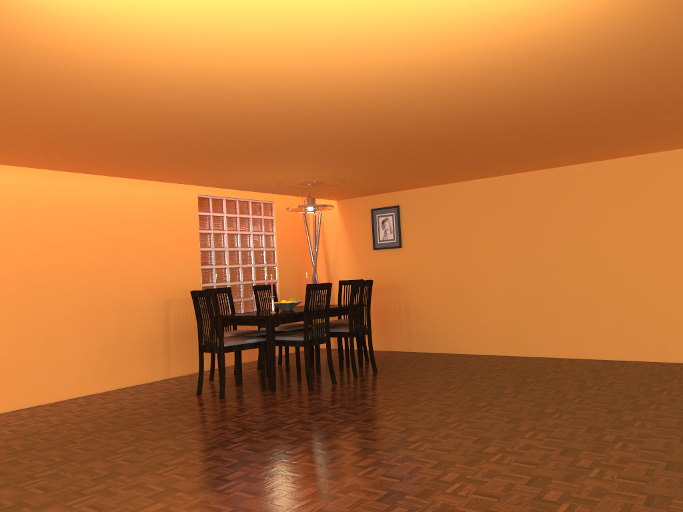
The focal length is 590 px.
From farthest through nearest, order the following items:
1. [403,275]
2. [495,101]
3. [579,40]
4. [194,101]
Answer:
[403,275], [495,101], [194,101], [579,40]

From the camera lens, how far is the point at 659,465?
245cm

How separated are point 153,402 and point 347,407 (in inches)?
59.7

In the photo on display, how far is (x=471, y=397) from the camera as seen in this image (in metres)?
3.91

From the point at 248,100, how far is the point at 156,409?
2.35 meters

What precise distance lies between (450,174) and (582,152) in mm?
1164

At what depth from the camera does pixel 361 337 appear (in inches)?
212

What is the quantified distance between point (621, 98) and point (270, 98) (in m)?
1.86

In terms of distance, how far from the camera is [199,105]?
2.85m

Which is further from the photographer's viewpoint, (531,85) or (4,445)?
(4,445)

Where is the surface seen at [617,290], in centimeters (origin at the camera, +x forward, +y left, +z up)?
(503, -235, -29)

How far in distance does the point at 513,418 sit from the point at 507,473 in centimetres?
92

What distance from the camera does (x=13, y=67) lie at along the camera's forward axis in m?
2.24

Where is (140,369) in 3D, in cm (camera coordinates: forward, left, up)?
(515, 175, -99)

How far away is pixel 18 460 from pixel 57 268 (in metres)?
1.95

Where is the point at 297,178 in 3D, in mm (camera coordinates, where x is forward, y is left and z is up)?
(5137, 385, 675)

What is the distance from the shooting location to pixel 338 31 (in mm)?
2082

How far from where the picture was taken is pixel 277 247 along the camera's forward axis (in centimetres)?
663

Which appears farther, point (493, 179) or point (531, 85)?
point (493, 179)

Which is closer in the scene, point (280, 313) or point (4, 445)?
point (4, 445)

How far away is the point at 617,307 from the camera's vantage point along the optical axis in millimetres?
5027

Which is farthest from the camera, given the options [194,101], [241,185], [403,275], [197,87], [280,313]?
[403,275]

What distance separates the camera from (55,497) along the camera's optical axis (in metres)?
2.46
